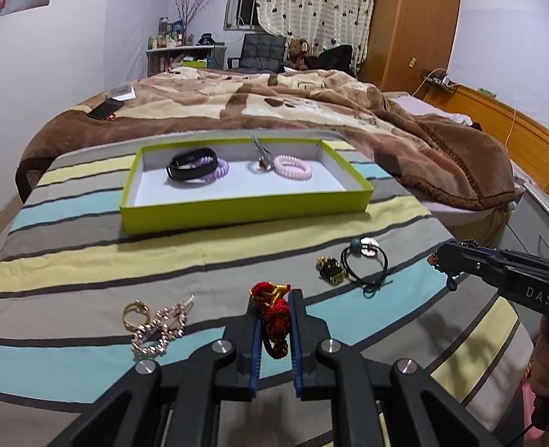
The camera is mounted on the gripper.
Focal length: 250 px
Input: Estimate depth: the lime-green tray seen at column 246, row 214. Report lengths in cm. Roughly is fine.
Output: 24
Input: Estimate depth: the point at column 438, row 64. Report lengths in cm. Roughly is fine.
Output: 141
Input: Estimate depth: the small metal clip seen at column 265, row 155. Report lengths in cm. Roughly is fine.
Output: 33
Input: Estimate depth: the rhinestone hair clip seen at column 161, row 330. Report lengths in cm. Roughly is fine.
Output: 15
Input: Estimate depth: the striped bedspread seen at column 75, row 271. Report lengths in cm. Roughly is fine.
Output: 17
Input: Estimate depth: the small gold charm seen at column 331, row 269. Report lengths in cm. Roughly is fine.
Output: 21
